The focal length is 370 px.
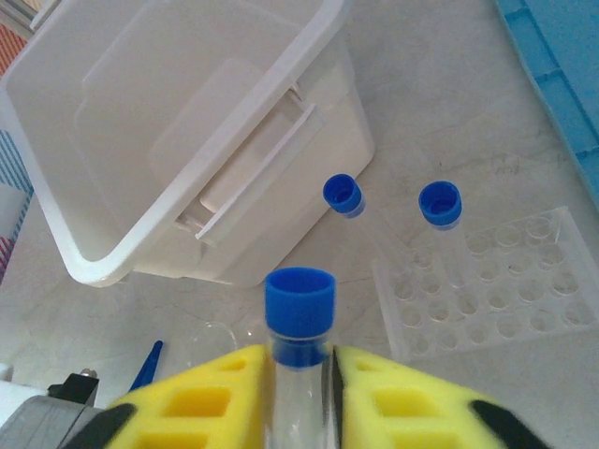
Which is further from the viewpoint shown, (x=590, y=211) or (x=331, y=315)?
(x=590, y=211)

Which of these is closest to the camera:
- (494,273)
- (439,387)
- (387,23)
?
(439,387)

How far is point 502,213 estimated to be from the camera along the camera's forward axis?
28.2 centimetres

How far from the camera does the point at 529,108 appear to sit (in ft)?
0.976

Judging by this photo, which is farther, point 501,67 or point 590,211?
point 501,67

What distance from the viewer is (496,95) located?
0.314 meters

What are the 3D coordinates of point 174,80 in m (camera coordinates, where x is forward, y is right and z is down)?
(0.467, -0.154, -0.185)

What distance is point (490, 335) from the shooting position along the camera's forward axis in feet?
0.785

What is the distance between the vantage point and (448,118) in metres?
0.326

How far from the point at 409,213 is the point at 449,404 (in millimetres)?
265

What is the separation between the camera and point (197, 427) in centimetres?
5.7

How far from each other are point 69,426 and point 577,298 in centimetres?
25.9

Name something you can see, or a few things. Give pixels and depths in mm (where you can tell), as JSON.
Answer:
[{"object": "clear rack", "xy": [488, 299]}, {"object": "blue cap", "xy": [299, 299], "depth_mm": 76}]

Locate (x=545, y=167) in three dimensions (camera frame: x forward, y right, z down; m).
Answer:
(0.278, 0.191, -0.044)

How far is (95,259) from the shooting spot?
220 millimetres

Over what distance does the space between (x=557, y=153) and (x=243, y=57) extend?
36.2 centimetres

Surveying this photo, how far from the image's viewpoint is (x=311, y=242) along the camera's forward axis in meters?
0.348

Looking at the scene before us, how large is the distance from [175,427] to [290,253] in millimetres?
297
